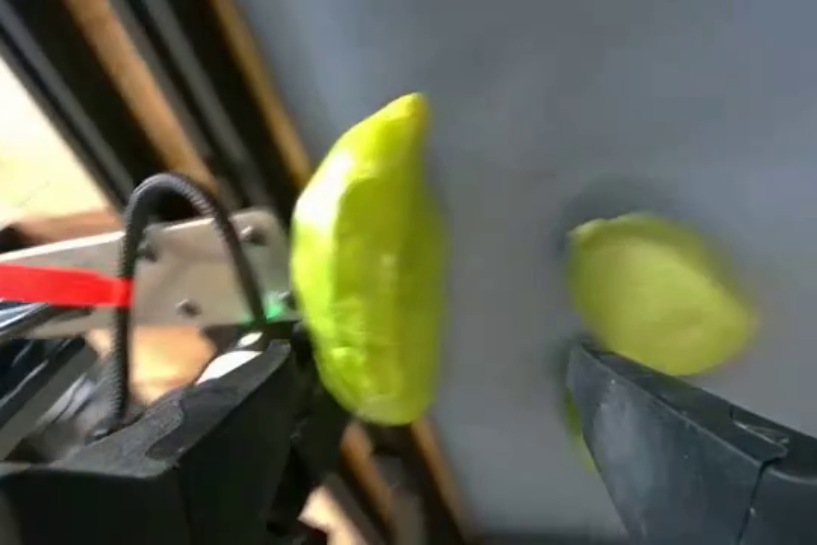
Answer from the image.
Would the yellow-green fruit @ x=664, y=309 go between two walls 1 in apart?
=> nope
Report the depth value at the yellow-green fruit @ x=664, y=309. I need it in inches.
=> 6.0 in
